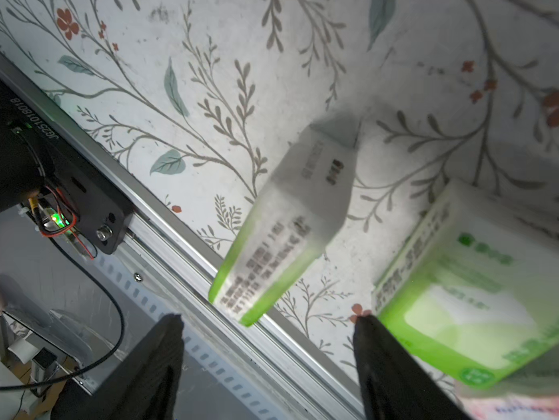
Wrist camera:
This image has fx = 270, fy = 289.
required lateral move for the lime green packet located at (497, 280): Right
the lime green packet located at (497, 280) distance from viewpoint: 0.089 metres
the lime green packet located at (497, 280) vertical offset from gripper line, end-effector frame: Up: 0.018 metres
